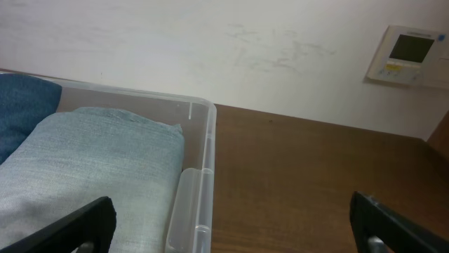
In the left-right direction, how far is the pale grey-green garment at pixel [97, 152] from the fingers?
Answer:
Left 11.3 cm
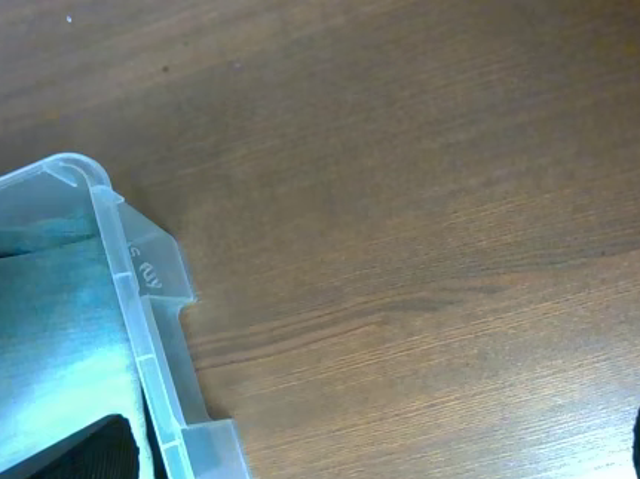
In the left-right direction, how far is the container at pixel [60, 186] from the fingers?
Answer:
Left 20.2 cm
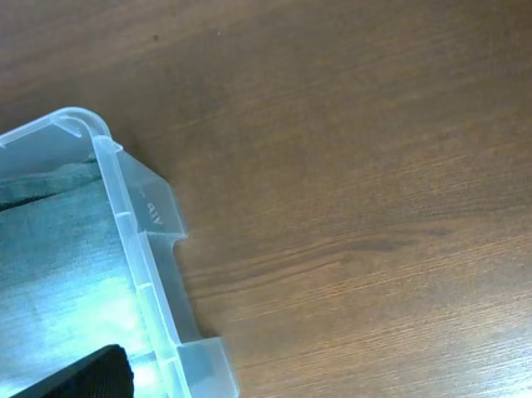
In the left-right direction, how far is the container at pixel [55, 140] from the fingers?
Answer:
Left 20.4 cm
